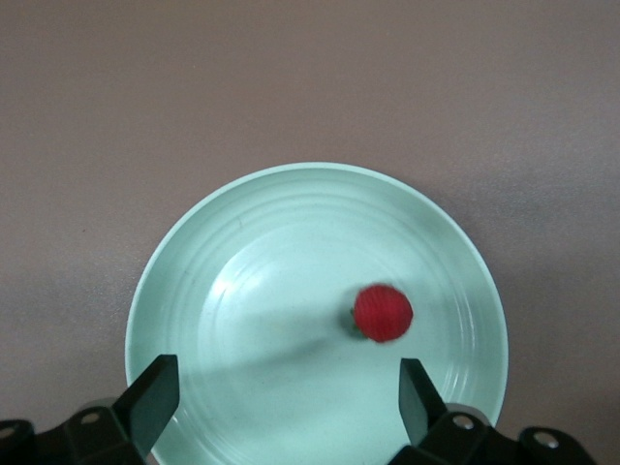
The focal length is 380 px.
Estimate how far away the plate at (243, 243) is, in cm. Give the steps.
True size ~ 19.3 cm
Edges: (129, 313), (503, 313)
Apparent size = 503 - 129 = 374 px
Depth = focal length * true size / apparent size = 380 * 19.3 / 374 = 19.6 cm
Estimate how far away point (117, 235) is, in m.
0.22
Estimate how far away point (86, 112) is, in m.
0.23
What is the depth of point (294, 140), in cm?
22.2
